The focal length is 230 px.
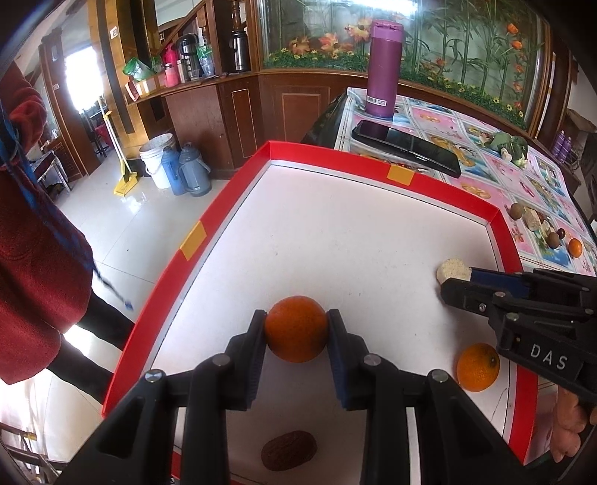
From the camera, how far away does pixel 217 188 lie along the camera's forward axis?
149.9 cm

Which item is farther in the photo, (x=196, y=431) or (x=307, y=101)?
(x=307, y=101)

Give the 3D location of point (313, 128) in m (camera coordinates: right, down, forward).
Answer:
(0.032, -0.227, 0.358)

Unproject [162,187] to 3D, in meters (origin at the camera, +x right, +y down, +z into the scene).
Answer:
(-1.054, -0.554, 1.553)

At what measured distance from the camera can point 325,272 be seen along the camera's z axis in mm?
153

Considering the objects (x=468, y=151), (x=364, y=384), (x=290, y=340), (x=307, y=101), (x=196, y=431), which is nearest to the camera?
(x=196, y=431)

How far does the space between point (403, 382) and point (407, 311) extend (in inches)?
3.12

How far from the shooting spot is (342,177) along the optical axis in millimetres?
217

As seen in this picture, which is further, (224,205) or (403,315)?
(224,205)

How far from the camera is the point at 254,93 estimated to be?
110.2cm

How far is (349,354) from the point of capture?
0.080 meters

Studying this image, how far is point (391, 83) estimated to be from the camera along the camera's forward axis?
32.4 centimetres

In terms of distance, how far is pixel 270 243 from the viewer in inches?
6.57

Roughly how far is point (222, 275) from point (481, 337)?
19.7 cm

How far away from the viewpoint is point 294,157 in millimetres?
218

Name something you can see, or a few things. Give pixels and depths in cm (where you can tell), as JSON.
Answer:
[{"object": "red-rimmed white tray", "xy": [209, 238], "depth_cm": 15.6}, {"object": "brown walnut-like fruit", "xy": [289, 451], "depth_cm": 7.8}, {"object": "small orange", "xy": [575, 247]}, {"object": "purple flask", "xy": [384, 69], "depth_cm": 30.2}, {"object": "black phone", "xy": [406, 147], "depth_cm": 27.1}]

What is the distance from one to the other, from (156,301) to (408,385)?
0.430ft

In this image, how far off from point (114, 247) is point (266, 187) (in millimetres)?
1596
